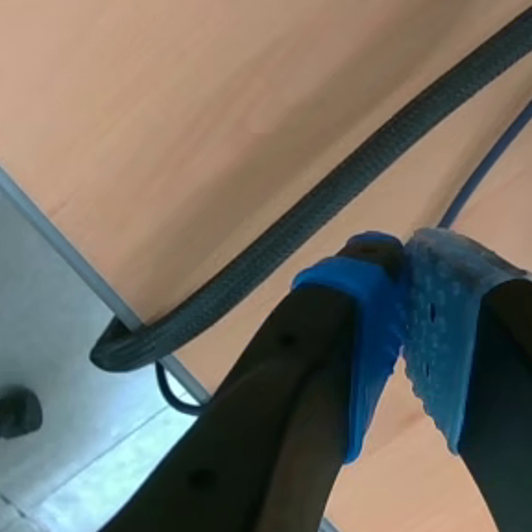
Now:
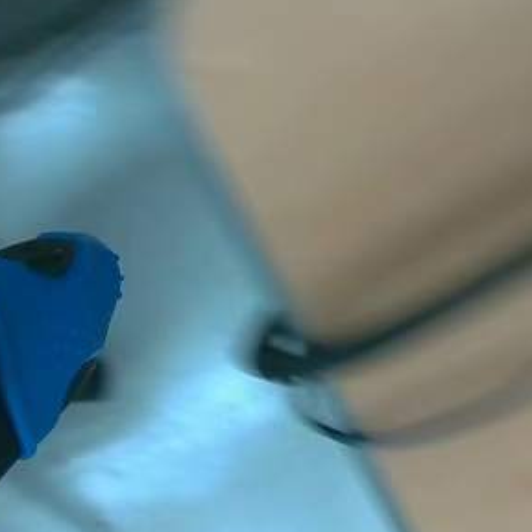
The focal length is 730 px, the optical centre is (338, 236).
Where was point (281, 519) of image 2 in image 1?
hidden
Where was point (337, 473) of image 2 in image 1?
hidden
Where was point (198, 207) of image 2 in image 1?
hidden
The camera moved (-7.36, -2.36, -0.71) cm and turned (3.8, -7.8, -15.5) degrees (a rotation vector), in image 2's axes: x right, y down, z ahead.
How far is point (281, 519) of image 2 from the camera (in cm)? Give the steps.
Match in image 1: hidden, so can't triangulate
Estimated depth ≈ 105.4 cm
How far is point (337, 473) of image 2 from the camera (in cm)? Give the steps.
Match in image 1: hidden, so can't triangulate
Estimated depth ≈ 103.2 cm
